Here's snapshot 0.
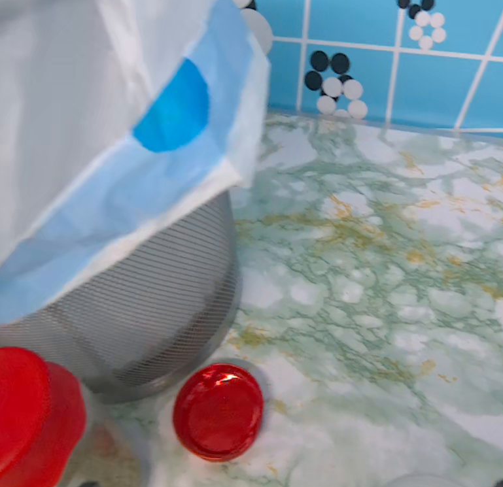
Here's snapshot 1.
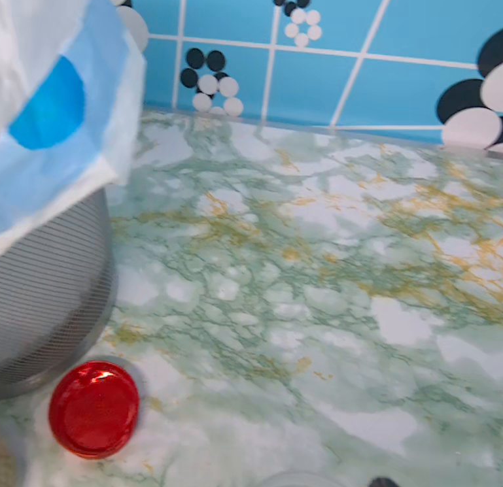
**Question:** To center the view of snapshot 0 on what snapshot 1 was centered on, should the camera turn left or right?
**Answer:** right

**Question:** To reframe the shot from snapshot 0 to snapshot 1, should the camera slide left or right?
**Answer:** right

